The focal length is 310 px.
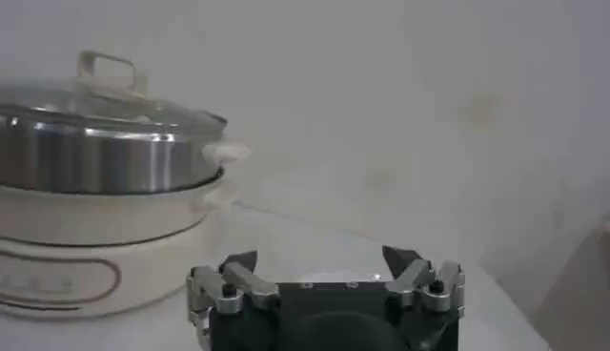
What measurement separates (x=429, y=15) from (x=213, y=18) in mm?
445

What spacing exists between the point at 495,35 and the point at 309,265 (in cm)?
55.4

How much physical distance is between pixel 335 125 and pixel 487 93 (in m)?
0.306

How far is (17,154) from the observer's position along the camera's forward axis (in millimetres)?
276

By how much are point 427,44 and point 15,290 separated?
71.2 cm

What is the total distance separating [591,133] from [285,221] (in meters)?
0.642

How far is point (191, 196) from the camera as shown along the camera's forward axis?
0.366 m

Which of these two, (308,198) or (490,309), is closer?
(490,309)

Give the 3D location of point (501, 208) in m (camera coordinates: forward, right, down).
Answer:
(0.658, 0.416, 0.060)

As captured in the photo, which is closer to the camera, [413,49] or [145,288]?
[145,288]

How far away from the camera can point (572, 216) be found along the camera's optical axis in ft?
2.102

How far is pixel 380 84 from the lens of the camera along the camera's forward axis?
0.637m

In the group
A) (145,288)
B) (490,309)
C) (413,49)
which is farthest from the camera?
(413,49)

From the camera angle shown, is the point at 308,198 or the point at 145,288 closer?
the point at 145,288

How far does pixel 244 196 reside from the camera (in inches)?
29.23

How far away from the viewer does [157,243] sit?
1.149 ft

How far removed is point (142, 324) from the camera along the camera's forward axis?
0.348 meters

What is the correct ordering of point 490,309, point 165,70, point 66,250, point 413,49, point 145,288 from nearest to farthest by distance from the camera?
point 66,250 < point 145,288 < point 490,309 < point 413,49 < point 165,70

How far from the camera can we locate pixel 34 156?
0.911ft

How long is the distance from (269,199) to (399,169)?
30.4 centimetres

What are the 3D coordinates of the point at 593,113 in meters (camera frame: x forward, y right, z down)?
(0.591, 0.551, -0.129)

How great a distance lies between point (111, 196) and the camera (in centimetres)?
30.3

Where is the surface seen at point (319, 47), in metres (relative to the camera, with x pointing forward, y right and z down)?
(0.639, 0.026, -0.273)
